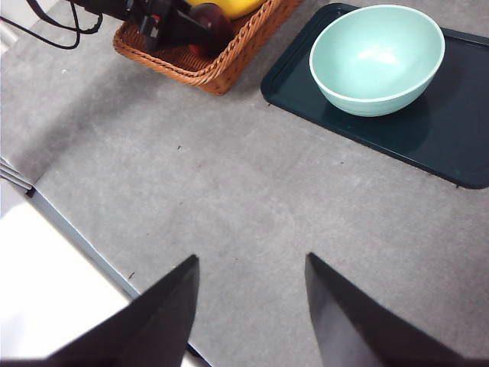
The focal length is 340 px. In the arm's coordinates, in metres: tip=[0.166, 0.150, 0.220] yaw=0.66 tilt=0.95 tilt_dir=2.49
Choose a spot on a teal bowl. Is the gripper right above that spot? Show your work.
Teal bowl: at (377, 56)
Spot straight below the gripper: (331, 335)
Error right in the picture ≈ 0.086 m
Error up in the picture ≈ 0.275 m
Picture right, in the arm's axes = (cos(yaw), sin(yaw)) = (cos(0.66), sin(0.66)) = (0.790, 0.613)
Picture up, in the arm's axes = (-sin(yaw), cos(yaw)) = (-0.613, 0.790)
Move = error right × picture right + error up × picture up = 0.086 × (0.790, 0.613) + 0.275 × (-0.613, 0.790) = (-0.101, 0.270) m
Target = tip + move = (0.166, 0.150) + (-0.101, 0.270) = (0.065, 0.420) m
Length of the move = √((-0.101)² + 0.270²) = 0.288 m
Lined up (within 0.02 m)? 0.288 ≥ 0.02, so no
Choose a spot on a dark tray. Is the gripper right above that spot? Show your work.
Dark tray: at (438, 134)
Spot straight below the gripper: (331, 335)
Error right in the picture ≈ 0.122 m
Error up in the picture ≈ 0.172 m
Picture right, in the arm's axes = (cos(yaw), sin(yaw)) = (cos(0.66), sin(0.66)) = (0.790, 0.613)
Picture up, in the arm's axes = (-sin(yaw), cos(yaw)) = (-0.613, 0.790)
Move = error right × picture right + error up × picture up = 0.122 × (0.790, 0.613) + 0.172 × (-0.613, 0.790) = (-0.009, 0.211) m
Target = tip + move = (0.166, 0.150) + (-0.009, 0.211) = (0.157, 0.361) m
Length of the move = √((-0.009)² + 0.211²) = 0.211 m
Lined up (within 0.02 m)? 0.211 ≥ 0.02, so no
